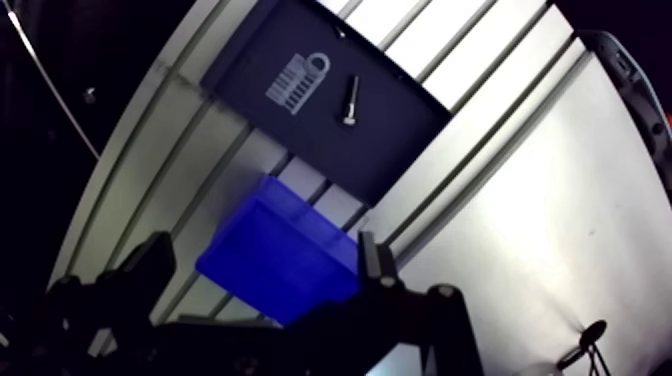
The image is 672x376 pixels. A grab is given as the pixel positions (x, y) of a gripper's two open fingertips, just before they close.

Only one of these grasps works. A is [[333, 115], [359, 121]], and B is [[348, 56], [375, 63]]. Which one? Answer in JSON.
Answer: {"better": "A", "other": "misses"}

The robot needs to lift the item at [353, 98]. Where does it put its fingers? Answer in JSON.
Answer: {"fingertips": [[334, 105], [364, 114]]}

